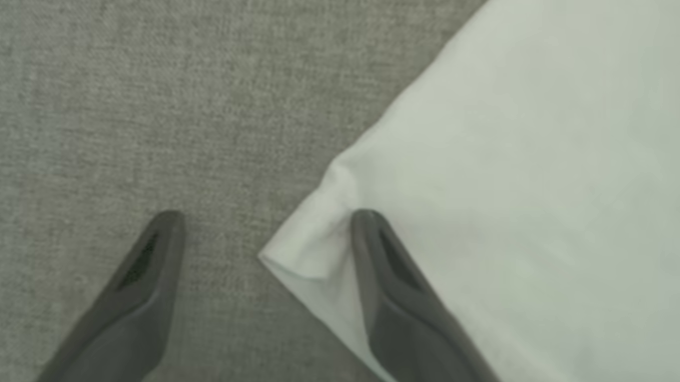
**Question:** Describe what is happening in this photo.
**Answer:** A gripper with two dark grey fingers is positioned at the corner of a white piece of fabric. The right finger is over the fabric near its corner, while the left finger is over the bare grey surface. The corner of the fabric looks a little creased and folded.

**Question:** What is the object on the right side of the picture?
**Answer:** A piece of white cloth

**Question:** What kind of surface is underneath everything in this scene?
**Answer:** It is a grey surface with a woven, fabric-like texture.

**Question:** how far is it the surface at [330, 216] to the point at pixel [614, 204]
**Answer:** approximately 5.4 centimetres

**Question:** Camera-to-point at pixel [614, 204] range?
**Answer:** approximately 10.2 centimetres

